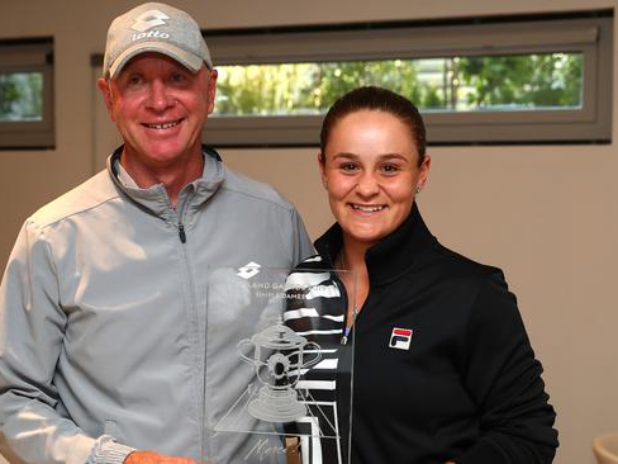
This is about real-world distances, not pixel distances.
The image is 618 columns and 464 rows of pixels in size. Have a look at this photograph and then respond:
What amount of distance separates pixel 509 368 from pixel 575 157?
274 cm

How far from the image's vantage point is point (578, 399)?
4.32m

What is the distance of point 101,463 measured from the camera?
70.8 inches

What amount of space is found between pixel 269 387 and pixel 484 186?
281 cm

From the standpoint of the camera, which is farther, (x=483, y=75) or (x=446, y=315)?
(x=483, y=75)

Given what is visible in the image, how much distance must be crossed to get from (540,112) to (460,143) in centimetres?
38

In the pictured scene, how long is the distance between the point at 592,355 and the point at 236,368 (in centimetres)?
278

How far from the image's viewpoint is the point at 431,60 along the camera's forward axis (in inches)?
179

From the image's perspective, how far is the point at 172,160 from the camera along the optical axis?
6.60 ft

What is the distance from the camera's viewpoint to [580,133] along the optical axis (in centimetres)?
436

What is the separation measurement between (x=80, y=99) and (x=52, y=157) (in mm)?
334

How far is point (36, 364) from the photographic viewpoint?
1.94 meters

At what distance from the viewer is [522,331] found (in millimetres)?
1766

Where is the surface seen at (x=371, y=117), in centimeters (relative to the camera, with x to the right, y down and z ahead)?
(12, -21, 183)

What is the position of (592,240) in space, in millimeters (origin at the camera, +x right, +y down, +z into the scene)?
(1230, 36, 4284)

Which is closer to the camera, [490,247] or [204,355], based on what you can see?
[204,355]

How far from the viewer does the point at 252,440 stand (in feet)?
6.01

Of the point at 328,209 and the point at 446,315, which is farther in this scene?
the point at 328,209

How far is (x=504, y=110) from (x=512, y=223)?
0.52 metres

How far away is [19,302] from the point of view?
195 centimetres

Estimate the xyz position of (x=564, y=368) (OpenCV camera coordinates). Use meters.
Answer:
(1.12, 0.60, 4.32)
